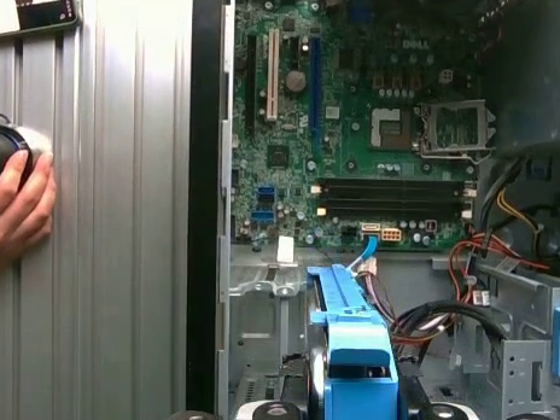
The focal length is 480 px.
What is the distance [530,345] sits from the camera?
32.1 centimetres

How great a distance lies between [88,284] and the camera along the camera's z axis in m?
0.489

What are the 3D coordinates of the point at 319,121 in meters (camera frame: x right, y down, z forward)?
(0.039, -0.087, 0.464)

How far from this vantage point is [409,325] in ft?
1.398

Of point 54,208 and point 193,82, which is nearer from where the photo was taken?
point 193,82

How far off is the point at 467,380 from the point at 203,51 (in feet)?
1.300

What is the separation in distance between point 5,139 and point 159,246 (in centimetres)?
17.2

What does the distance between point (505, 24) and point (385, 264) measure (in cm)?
25.3

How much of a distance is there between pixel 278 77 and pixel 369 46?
9.5 centimetres

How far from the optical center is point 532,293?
1.140ft

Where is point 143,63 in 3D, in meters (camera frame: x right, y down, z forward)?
(-0.136, -0.147, 0.485)

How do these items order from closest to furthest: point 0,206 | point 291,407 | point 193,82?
point 291,407, point 193,82, point 0,206

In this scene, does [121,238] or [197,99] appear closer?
[197,99]

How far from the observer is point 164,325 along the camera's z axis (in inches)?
19.22

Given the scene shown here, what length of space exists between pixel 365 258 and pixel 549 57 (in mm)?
217

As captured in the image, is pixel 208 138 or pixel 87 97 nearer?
pixel 208 138

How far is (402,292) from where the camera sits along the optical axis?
48.2cm

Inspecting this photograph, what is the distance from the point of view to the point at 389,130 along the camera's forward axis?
46.3 centimetres

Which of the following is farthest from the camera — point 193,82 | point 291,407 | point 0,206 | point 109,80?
point 109,80

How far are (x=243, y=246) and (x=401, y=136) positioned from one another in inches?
7.43

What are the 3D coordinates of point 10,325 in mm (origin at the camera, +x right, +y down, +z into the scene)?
(-266, 114, 489)

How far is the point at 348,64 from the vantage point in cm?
46.2

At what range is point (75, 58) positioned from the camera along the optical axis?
486 millimetres
